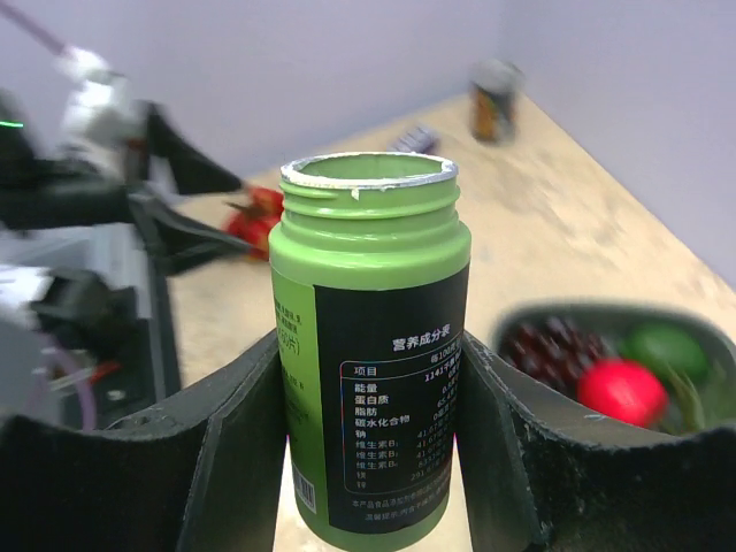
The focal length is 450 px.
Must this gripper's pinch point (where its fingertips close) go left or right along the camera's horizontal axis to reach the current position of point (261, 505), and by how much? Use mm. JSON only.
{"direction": "left", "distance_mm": 25}

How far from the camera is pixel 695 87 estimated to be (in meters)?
0.520

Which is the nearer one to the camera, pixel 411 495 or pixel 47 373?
pixel 411 495

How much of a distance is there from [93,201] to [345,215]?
0.382 m

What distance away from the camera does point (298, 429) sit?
4.57 inches

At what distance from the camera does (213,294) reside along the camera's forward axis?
27.18 inches

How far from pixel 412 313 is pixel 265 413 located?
0.042m

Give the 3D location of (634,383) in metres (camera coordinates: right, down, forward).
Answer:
(0.256, 0.100, 0.447)

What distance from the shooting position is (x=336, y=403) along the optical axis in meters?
0.105

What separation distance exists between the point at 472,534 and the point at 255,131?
79.1 centimetres

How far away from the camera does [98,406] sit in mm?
599

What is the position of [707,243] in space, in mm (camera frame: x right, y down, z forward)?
(431, -52, 582)

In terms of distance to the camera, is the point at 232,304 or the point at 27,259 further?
the point at 27,259

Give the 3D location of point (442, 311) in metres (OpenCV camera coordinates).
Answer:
(0.015, 0.006, 0.102)

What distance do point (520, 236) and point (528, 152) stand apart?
0.182 metres

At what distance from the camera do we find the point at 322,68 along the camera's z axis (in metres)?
0.753

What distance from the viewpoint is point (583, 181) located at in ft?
2.306

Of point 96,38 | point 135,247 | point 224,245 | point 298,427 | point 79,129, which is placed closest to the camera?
point 298,427

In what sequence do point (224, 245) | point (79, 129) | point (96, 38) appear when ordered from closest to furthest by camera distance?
point (79, 129) < point (224, 245) < point (96, 38)

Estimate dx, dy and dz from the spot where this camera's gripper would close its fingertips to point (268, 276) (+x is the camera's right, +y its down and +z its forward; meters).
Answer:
(-0.165, -0.028, 0.543)

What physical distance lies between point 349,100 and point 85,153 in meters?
0.541

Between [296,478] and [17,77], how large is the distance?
2.467ft

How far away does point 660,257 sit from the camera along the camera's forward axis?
23.95 inches

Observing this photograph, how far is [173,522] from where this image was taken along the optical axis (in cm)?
6.3

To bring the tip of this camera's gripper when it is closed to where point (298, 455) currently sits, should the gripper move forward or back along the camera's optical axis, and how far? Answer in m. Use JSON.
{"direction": "back", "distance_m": 0.029}

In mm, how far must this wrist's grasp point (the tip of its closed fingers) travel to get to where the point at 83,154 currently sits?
338

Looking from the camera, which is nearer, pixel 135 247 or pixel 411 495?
pixel 411 495
